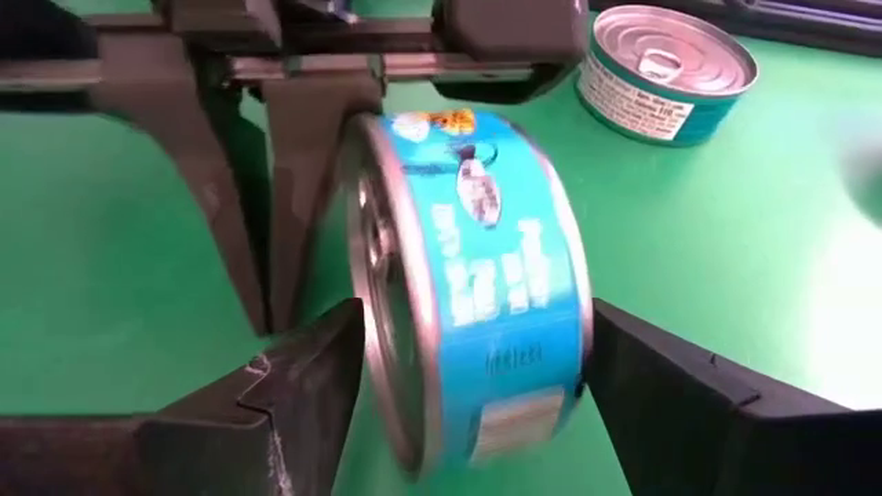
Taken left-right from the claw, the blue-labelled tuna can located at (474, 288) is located 0.4 centimeters left.
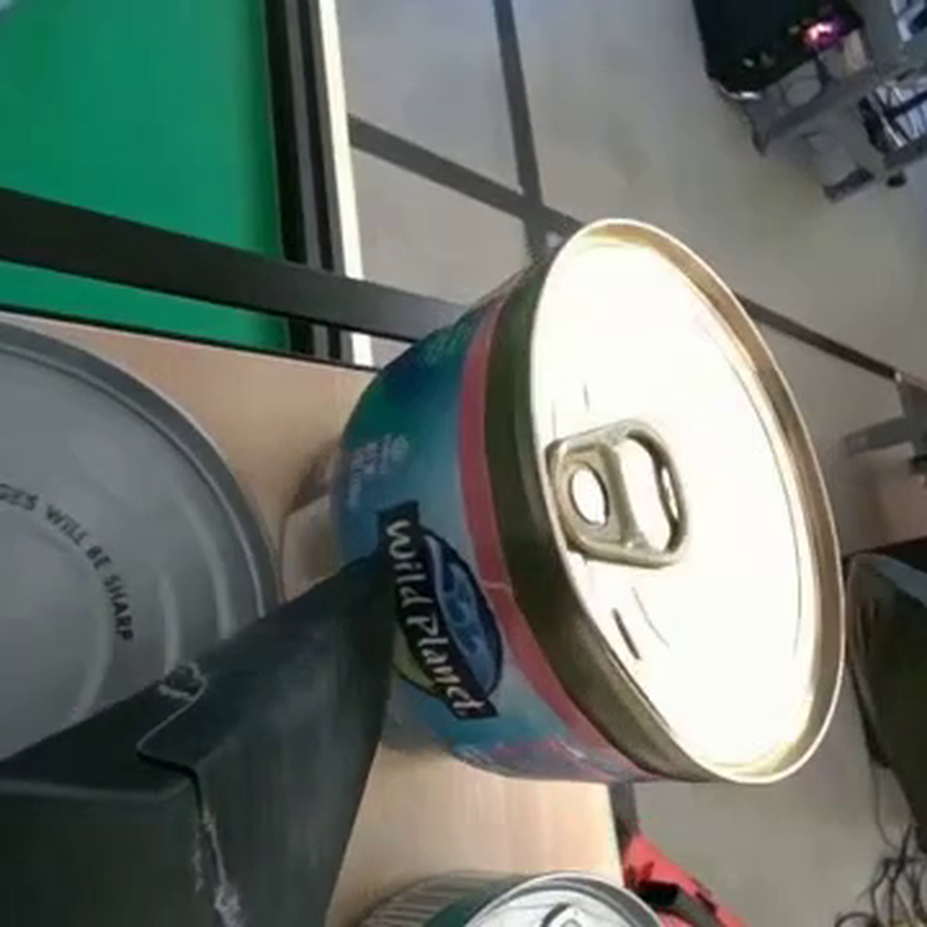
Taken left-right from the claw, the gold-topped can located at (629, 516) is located 0.1 centimeters left.
